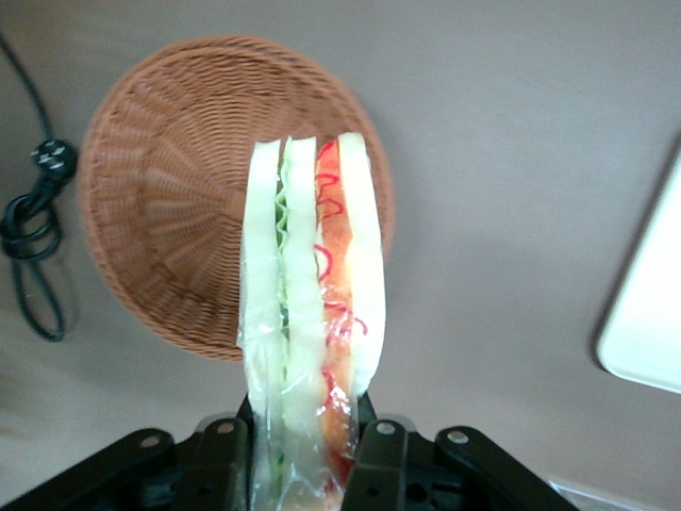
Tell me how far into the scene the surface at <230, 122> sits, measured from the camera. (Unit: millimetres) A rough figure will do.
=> about 392 mm
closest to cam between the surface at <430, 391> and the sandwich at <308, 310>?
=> the sandwich at <308, 310>
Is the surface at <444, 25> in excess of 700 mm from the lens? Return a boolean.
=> false
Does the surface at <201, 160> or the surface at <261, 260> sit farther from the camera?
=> the surface at <201, 160>
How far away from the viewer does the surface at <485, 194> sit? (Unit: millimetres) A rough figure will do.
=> about 401 mm
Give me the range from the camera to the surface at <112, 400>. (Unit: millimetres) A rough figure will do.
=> about 494 mm
